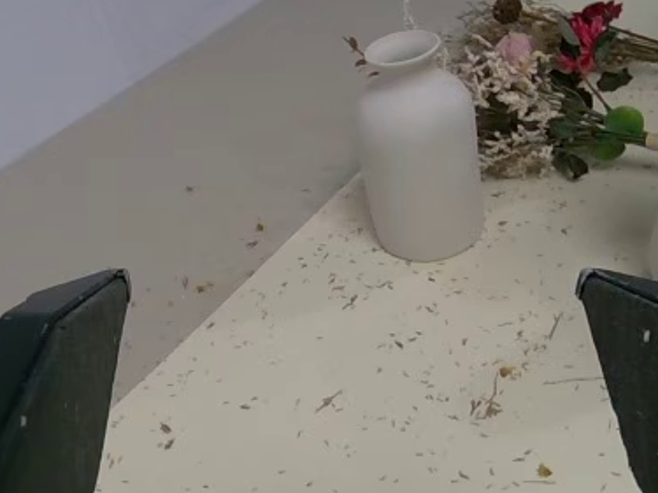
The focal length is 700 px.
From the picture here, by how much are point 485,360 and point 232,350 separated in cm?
15.0

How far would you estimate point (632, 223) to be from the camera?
44.2 centimetres

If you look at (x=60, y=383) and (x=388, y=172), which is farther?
(x=388, y=172)

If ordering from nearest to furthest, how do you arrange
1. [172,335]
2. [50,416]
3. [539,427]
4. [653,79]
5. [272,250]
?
[50,416] → [539,427] → [172,335] → [272,250] → [653,79]

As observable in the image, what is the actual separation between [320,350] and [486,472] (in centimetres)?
12.2

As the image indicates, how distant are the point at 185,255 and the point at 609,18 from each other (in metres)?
0.403

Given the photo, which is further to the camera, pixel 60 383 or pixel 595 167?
pixel 595 167

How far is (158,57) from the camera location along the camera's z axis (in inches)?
33.28

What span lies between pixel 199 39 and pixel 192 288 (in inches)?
20.25

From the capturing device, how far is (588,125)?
1.535 feet

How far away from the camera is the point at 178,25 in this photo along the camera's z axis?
0.858m

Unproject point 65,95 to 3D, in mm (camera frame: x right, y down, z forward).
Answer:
(-294, -169, 756)

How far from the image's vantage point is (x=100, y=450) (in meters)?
0.089

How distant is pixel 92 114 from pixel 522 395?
0.595 metres

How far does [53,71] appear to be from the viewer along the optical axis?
0.737 m

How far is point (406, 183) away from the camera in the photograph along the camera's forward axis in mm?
417

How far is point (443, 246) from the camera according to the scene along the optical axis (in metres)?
0.443

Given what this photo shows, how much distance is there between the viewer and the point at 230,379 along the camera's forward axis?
1.320ft

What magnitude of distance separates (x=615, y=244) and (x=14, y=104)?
597 mm

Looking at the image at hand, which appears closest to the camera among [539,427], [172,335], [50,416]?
[50,416]

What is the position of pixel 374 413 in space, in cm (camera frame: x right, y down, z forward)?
(2.4, 8.8, 36.5)

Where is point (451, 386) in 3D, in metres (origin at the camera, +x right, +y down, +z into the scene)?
(0.064, 0.074, 0.369)
